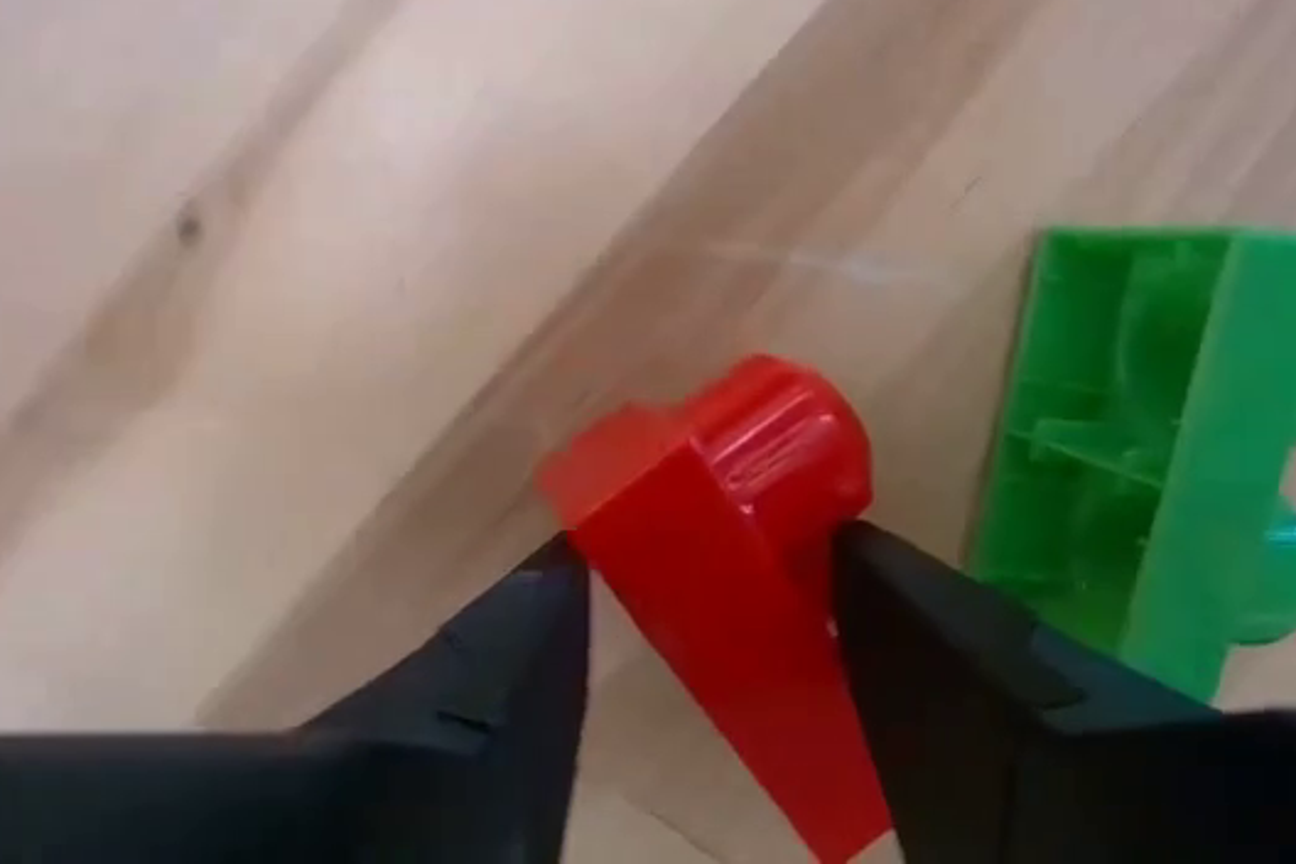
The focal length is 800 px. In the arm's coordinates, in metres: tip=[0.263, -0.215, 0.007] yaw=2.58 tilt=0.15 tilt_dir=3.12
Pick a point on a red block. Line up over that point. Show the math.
Red block: at (727, 578)
Where the gripper would land: (691, 569)
Gap right in the picture ≈ -0.001 m
Gap up in the picture ≈ 0.010 m
Picture right, in the arm's axes = (cos(yaw), sin(yaw)) = (cos(2.58), sin(2.58)) = (-0.846, 0.533)
Picture up, in the arm's axes = (-sin(yaw), cos(yaw)) = (-0.533, -0.846)
Move = gap right × picture right + gap up × picture up = -0.001 × (-0.846, 0.533) + 0.010 × (-0.533, -0.846) = (-0.004, -0.009) m
Goal = tip + move = (0.263, -0.215) + (-0.004, -0.009) = (0.259, -0.224) m
Length of the move = √((-0.004)² + (-0.009)²) = 0.010 m
Lined up before moving (within 0.02 m)? 0.010 < 0.02, so yes
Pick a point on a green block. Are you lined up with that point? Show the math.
Green block: at (1164, 455)
Where the gripper would land: (691, 569)
Gap right in the picture ≈ 0.054 m
Gap up in the picture ≈ 0.020 m
Picture right, in the arm's axes = (cos(yaw), sin(yaw)) = (cos(2.58), sin(2.58)) = (-0.846, 0.533)
Picture up, in the arm's axes = (-sin(yaw), cos(yaw)) = (-0.533, -0.846)
Move = gap right × picture right + gap up × picture up = 0.054 × (-0.846, 0.533) + 0.020 × (-0.533, -0.846) = (-0.056, 0.012) m
Goal = tip + move = (0.263, -0.215) + (-0.056, 0.012) = (0.207, -0.203) m
Length of the move = √((-0.056)² + 0.012²) = 0.057 m
Lined up (within 0.02 m)? 0.057 ≥ 0.02, so no
